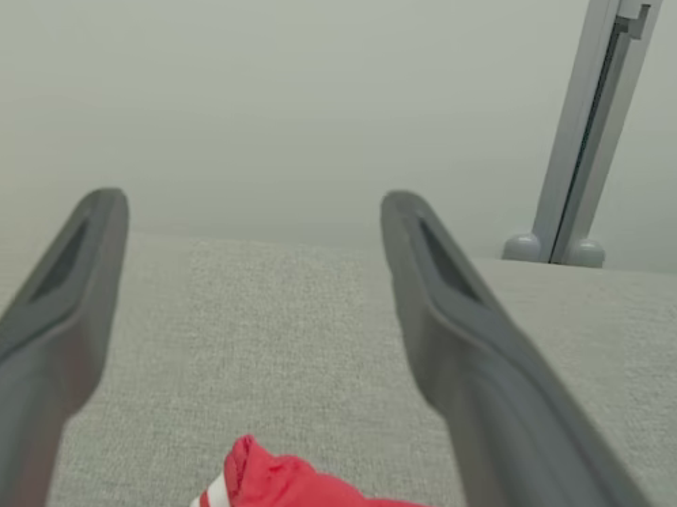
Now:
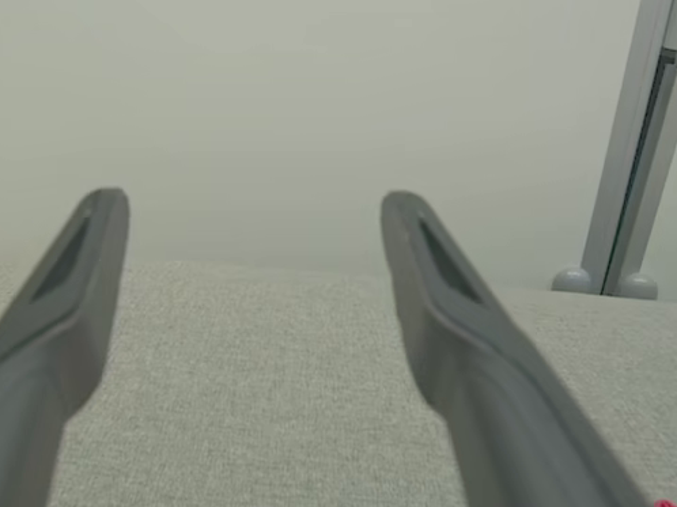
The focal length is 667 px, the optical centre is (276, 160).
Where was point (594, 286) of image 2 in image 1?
[544, 251]
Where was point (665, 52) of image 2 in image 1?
[619, 21]
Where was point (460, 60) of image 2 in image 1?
[417, 27]
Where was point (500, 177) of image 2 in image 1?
[456, 145]
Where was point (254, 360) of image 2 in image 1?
[203, 338]
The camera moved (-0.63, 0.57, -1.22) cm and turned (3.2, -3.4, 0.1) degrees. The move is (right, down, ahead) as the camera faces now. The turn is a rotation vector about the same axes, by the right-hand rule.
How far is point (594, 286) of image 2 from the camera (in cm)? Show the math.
Same point in image 1: (544, 251)
Lens distortion: small
With the camera's turn undone = (544, 251) rotated by (-3.2, 3.4, -0.1) degrees = (594, 292)
Disparity in y = 292 − 286 = 6 px, too small to triangulate
Depth ≈ 75.9 cm
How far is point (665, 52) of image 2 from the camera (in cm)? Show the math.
Same point in image 1: (619, 21)
Lens distortion: small
With the camera's turn undone = (619, 21) rotated by (-3.2, 3.4, -0.1) degrees = (667, 55)
Disparity in y = 55 − 52 = 3 px, too small to triangulate
Depth ≈ 67.3 cm
